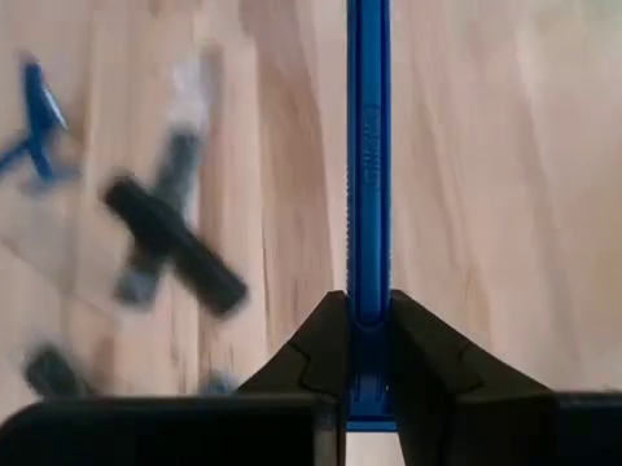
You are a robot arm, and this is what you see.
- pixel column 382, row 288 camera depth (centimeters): 8.8
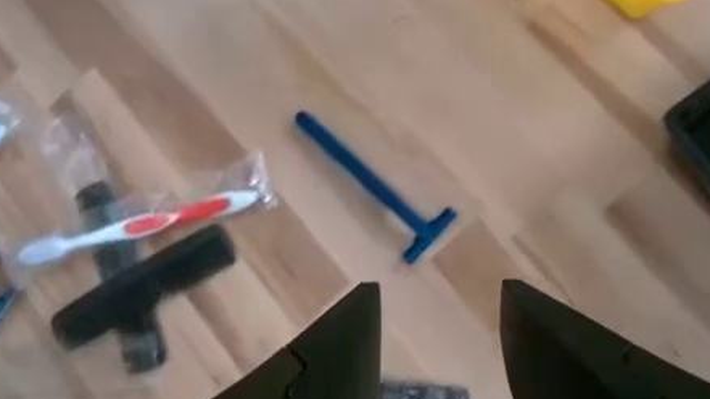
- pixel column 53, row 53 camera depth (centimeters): 37.9
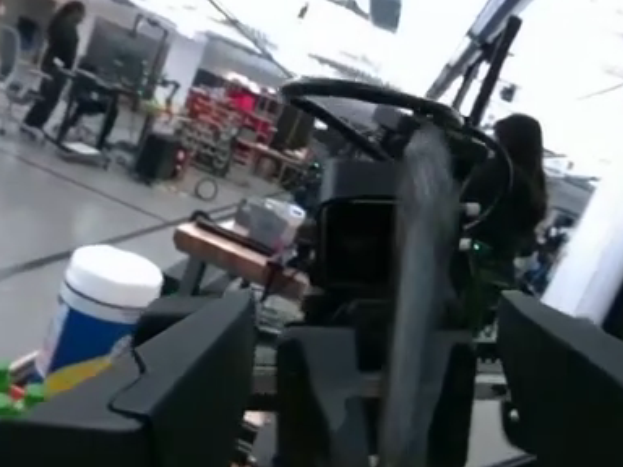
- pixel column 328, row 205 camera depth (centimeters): 21.4
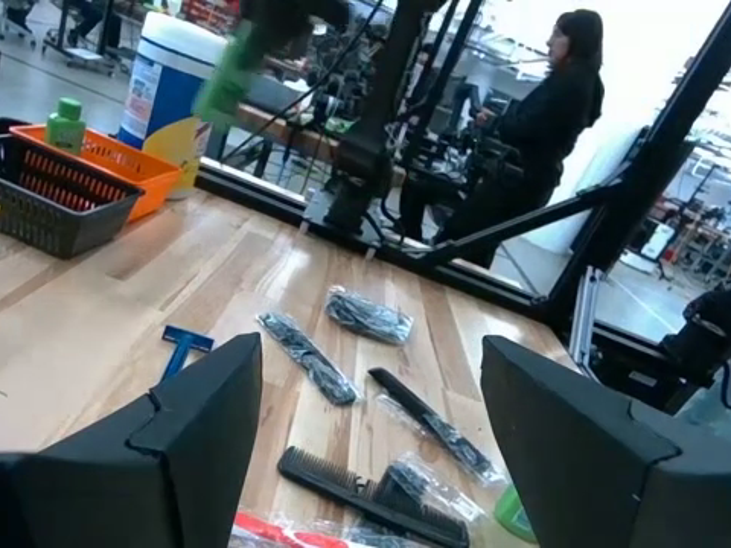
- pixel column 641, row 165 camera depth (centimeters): 72.2
